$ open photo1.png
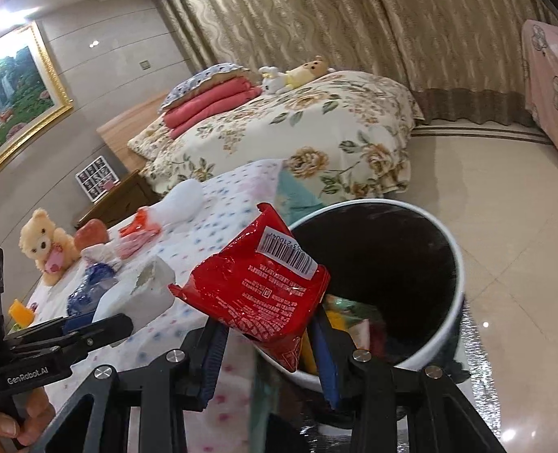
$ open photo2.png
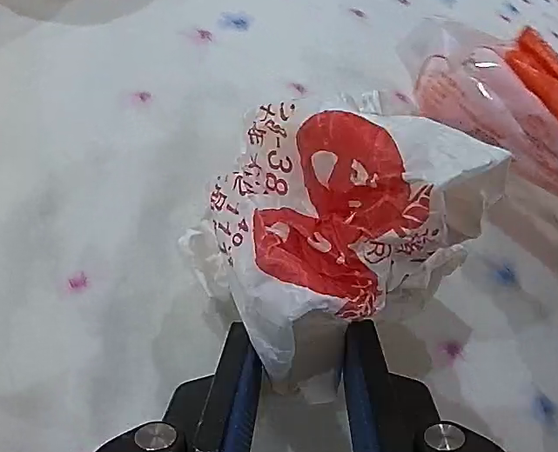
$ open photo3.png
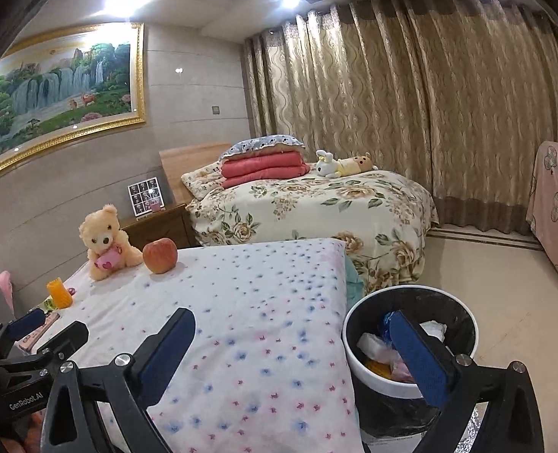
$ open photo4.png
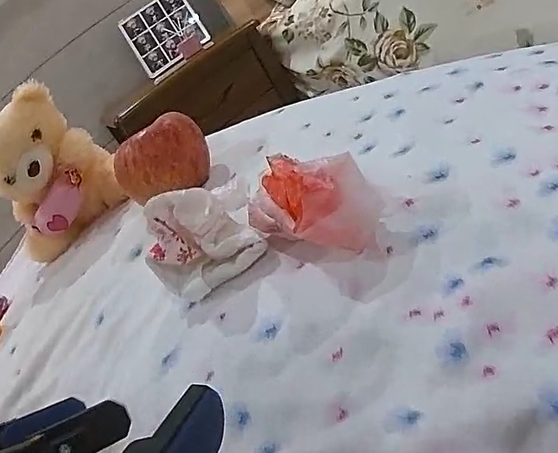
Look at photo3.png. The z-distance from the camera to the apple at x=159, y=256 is 49.7 centimeters.
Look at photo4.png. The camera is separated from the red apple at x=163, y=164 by 40.9 centimeters.
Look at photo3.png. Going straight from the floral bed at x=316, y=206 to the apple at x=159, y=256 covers 72.5 centimeters.
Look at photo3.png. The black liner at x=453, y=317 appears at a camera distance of 26.9 centimeters.
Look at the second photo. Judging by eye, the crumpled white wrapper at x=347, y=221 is 10.0 centimeters from the camera.
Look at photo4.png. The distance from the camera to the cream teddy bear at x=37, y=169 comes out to 50.0 centimeters.
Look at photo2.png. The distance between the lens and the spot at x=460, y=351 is 15.0 centimeters.
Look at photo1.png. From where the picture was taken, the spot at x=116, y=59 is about 144.4 centimeters away.
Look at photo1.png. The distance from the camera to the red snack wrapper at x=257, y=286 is 10.0 centimeters.
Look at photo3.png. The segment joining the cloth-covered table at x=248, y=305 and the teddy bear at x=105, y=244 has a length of 46.6 centimeters.
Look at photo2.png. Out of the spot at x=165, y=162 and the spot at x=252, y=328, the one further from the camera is the spot at x=165, y=162.
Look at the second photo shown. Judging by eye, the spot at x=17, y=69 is 17.7 centimeters from the camera.
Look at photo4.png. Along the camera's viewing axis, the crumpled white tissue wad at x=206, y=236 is 27.3 centimeters out.
